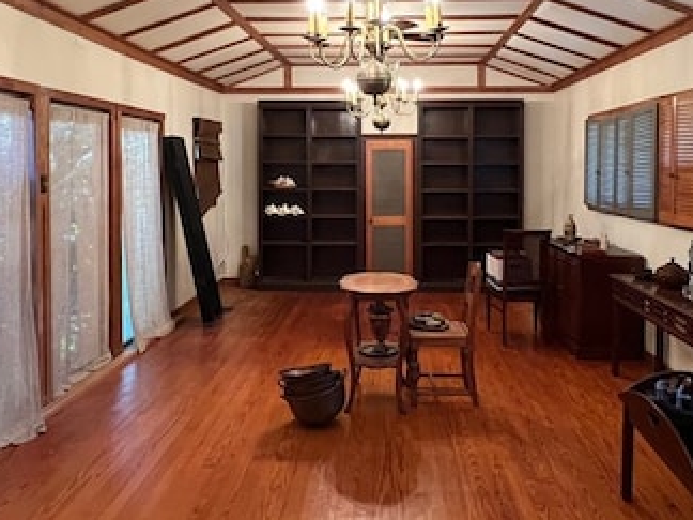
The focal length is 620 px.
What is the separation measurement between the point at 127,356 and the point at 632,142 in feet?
14.3

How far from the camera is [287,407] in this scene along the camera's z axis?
13.3 ft

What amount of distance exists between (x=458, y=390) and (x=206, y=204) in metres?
3.65

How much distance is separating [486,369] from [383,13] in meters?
2.91

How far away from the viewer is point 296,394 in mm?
3647

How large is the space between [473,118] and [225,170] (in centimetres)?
310

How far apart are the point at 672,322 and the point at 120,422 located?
10.7ft

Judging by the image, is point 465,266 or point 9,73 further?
point 465,266

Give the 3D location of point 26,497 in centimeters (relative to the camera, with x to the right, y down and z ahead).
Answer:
(-146, 106, 306)

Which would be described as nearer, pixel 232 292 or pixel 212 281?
pixel 212 281

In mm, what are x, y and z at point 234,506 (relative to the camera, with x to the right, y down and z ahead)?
(-492, 1068, 2937)

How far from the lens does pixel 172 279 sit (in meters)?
6.24

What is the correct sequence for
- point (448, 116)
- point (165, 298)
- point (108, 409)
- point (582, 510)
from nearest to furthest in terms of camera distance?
point (582, 510), point (108, 409), point (165, 298), point (448, 116)

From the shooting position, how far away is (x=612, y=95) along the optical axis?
5410 millimetres

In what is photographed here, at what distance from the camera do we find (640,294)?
4019 mm

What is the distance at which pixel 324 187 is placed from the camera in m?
7.63

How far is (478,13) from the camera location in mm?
4709

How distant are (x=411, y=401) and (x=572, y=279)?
186 cm

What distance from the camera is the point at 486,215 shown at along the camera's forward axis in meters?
7.50

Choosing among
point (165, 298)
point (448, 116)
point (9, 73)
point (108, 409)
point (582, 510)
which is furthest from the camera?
point (448, 116)

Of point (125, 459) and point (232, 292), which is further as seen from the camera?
point (232, 292)

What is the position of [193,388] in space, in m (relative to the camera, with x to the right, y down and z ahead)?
(-1.04, 0.85, 4.44)

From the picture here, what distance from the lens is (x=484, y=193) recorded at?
24.5ft
